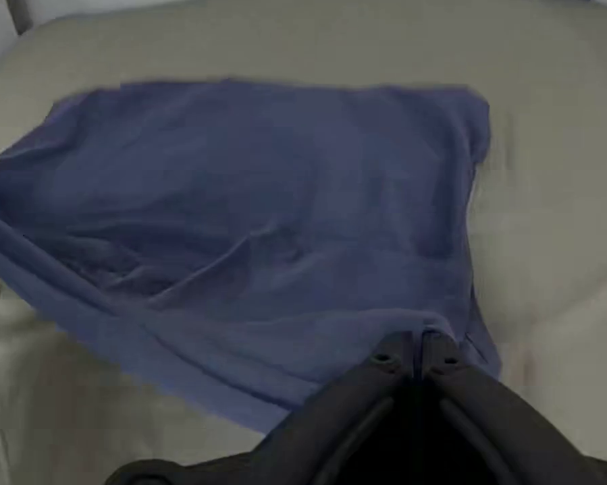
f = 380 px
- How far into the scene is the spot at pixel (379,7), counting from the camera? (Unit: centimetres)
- It's 66.4 cm away.
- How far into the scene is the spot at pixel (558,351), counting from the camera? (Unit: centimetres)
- It's 21.6 cm away.
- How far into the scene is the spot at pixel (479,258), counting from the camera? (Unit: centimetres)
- It's 27.5 cm away.
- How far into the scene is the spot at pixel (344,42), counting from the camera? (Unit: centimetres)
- It's 55.8 cm away.
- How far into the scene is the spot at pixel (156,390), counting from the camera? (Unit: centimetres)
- It's 25.5 cm away.
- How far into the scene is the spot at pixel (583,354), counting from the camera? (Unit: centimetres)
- It's 20.8 cm away.
